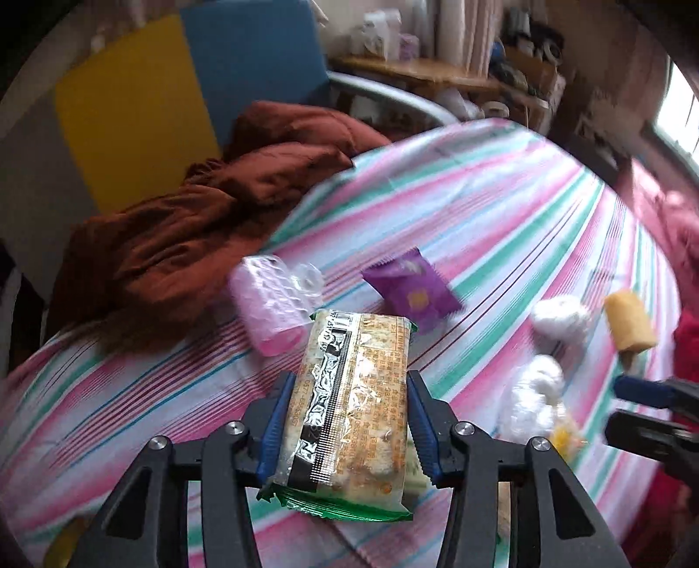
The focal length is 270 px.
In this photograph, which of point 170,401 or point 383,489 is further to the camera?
point 170,401

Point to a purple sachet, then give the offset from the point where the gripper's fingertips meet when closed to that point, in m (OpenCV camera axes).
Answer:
[411, 293], offset (0.043, -0.043, 0.050)

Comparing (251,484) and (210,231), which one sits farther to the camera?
(210,231)

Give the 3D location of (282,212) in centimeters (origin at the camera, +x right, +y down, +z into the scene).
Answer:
(-6.0, -8.6, 23.1)

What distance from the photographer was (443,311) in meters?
0.187

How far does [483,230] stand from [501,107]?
857 mm

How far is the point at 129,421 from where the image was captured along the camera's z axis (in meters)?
0.149

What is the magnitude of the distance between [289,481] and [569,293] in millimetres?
295

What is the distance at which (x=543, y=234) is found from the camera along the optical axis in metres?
0.252

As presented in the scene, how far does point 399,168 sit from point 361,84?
1.667 feet

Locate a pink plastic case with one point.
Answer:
(271, 306)

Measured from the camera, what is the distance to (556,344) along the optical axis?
185 mm

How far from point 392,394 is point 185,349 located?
0.540 feet

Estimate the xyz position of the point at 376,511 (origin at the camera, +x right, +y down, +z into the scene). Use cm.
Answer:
(1.0, 7.5, 7.7)

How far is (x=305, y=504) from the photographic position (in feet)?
0.260

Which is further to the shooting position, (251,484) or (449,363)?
(449,363)

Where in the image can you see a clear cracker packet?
(354, 385)

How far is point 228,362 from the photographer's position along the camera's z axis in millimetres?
178

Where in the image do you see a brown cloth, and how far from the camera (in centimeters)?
(197, 227), 19.7 centimeters

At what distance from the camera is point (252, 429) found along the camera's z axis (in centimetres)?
7.7

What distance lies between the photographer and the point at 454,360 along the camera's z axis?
0.598 feet
